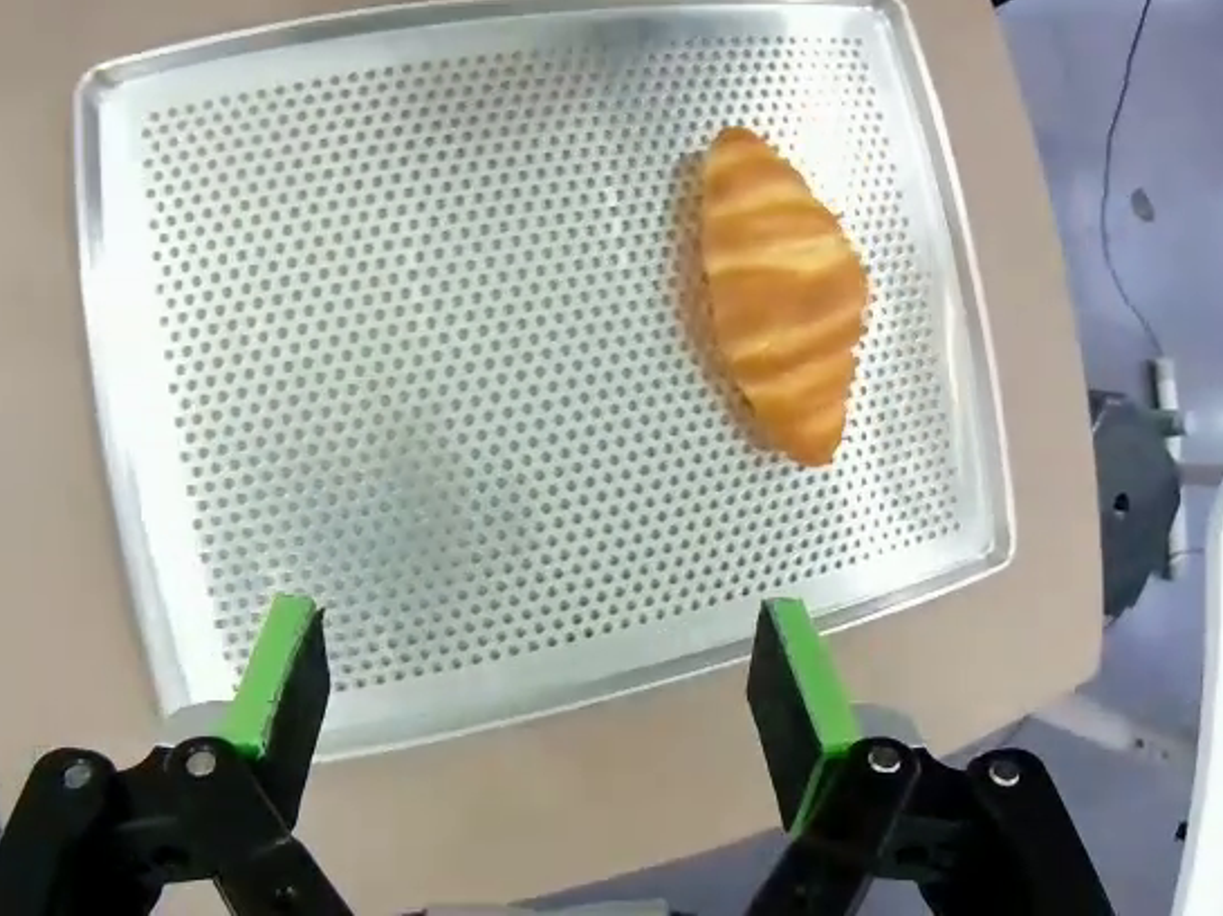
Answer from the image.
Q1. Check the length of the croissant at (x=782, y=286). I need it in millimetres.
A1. 137 millimetres

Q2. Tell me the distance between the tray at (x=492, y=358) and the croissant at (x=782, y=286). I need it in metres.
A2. 0.120 metres

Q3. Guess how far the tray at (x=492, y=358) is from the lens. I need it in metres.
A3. 0.331 metres

